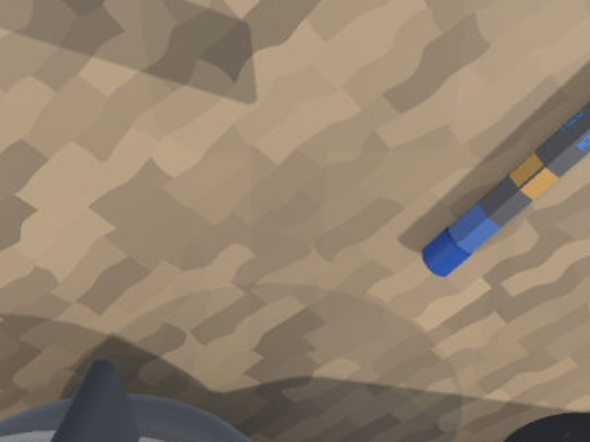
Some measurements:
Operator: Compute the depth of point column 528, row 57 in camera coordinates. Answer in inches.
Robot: 5.3
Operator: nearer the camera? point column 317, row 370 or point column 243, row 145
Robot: point column 243, row 145
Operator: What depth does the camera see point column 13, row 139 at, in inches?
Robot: 6.5
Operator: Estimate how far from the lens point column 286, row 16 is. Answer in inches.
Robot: 5.3
